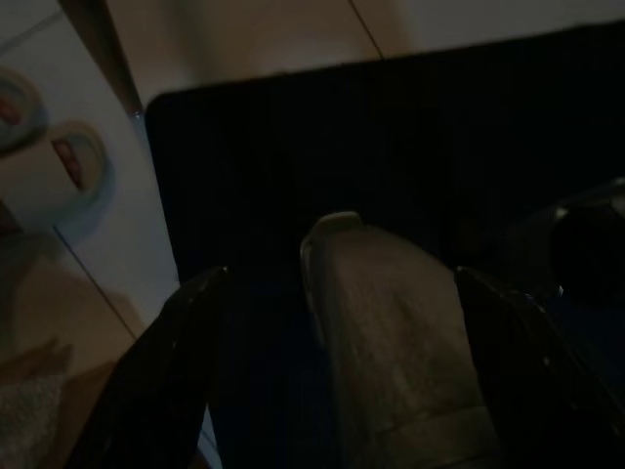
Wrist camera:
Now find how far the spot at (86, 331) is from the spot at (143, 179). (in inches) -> 9.6
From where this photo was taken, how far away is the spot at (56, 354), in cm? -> 57.3
